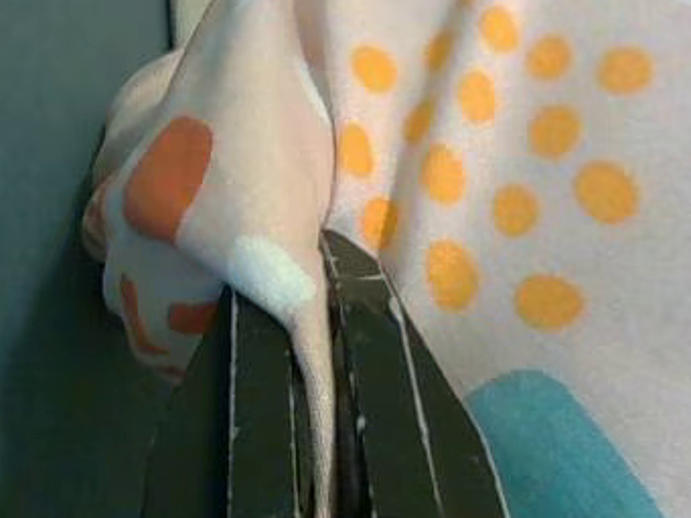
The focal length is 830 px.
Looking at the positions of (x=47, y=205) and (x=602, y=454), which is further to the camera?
(x=47, y=205)

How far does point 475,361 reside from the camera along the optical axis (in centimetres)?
9.9

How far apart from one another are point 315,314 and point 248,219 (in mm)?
13

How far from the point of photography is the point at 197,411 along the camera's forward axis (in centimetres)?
7.3

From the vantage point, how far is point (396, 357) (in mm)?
79

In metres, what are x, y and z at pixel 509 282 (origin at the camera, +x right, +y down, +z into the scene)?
(0.019, 0.003, 0.102)

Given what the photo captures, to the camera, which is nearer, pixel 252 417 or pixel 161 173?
pixel 252 417

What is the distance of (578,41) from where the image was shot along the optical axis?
0.375ft

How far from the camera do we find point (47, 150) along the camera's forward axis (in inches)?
12.29

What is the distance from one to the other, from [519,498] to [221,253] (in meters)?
0.040

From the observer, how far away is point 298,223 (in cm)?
9.0

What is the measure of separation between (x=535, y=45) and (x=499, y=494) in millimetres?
68

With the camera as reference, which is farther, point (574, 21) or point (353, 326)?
point (574, 21)

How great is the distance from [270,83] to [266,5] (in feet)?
0.059

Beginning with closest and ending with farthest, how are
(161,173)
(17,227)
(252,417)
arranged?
(252,417), (161,173), (17,227)

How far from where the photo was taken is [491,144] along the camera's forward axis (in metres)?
0.110

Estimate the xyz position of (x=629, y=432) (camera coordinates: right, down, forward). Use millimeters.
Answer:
(29, 18, 91)

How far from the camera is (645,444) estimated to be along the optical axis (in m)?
0.091

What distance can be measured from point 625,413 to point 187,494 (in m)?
0.049

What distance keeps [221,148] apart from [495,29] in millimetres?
47

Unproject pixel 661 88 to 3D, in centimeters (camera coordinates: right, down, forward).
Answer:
(3.9, -2.2, 10.7)

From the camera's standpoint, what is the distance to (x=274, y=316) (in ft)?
0.273

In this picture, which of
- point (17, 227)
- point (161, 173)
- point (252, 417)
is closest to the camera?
point (252, 417)
